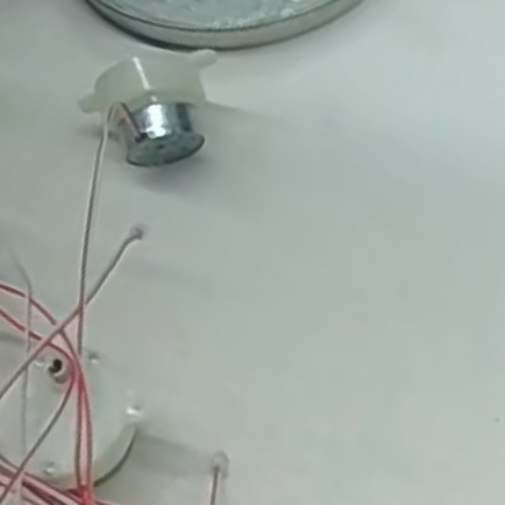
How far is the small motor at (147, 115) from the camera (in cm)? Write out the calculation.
Edges: (80, 101), (206, 101)
Actual size ≈ 3.8 cm
Size in the image = 206 - 80 = 126 px
Focal length ≈ 960 px
Depth = focal length × actual size / size in the image = 960 × 3.8 / 126 = 29.0 cm
